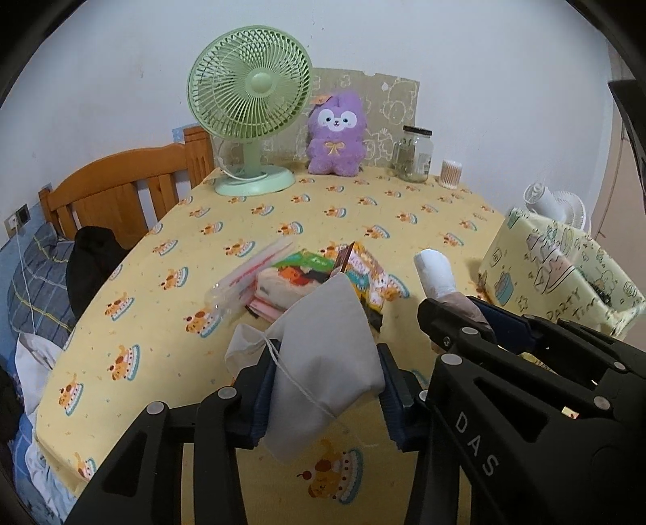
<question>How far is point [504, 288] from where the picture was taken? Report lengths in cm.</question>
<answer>20.5</answer>
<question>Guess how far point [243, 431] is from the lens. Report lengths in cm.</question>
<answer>6.4</answer>
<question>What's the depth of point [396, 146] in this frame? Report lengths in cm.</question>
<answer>54.3</answer>
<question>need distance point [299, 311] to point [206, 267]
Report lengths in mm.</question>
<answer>194</answer>
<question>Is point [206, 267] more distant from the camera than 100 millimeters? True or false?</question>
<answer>true</answer>
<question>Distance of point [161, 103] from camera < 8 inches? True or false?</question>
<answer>false</answer>
